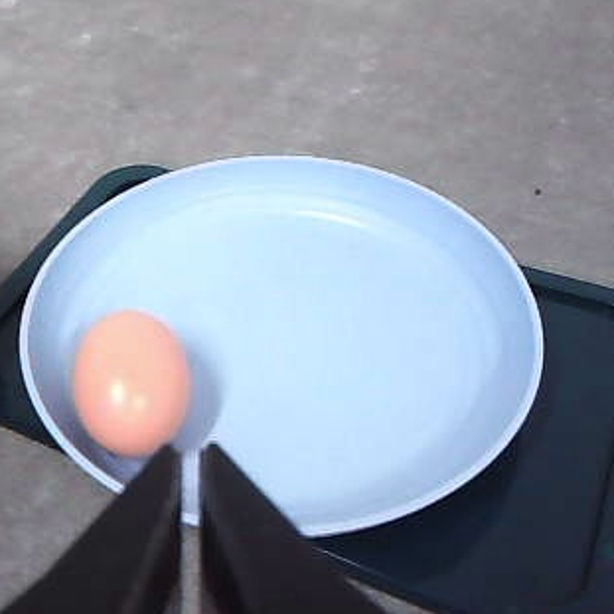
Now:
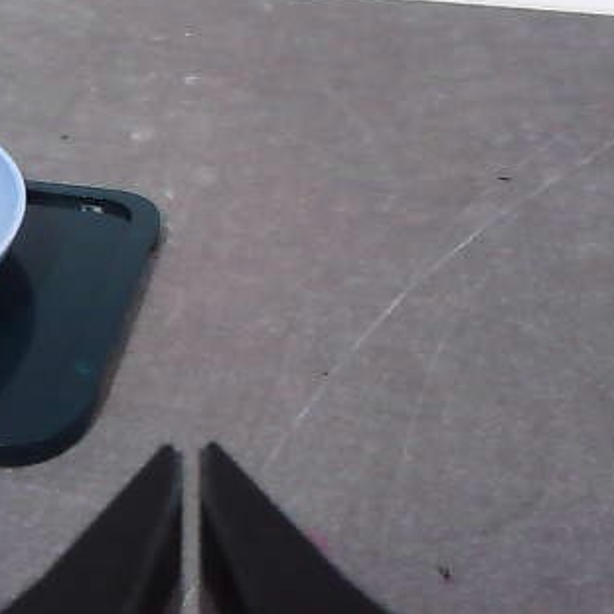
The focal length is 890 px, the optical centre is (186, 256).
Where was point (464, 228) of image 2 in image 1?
out of view
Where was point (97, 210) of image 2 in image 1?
[598, 315]
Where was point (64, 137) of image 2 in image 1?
[537, 192]
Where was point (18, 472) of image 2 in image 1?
out of view
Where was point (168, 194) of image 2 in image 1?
out of view
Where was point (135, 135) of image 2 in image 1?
out of view
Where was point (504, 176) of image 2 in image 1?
out of view
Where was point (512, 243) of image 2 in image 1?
out of view
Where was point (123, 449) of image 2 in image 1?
out of view
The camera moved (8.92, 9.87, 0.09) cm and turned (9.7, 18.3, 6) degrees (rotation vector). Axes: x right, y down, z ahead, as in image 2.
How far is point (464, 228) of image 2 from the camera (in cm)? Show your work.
In image 1: out of view, so can't triangulate
Depth by eye ≈ 41.0 cm
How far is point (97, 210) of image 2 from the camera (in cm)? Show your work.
In image 1: (598, 315)
Lens distortion: small
Corrected for the turn = (598, 315) rotated by (-9.7, -18.3, -6) degrees = (304, 432)
Disparity in y = 432 - 210 = 222 px
Pixels from centre = 432 - 256 = 176 px
Depth = (focal length * move down - pixels from centre * move ahead) / disparity = (890 * 9.87 - 176 * 0.09) / 222 = (8784.3 - 15.84) / 222 = 8768.46 / 222 = 39.5 cm
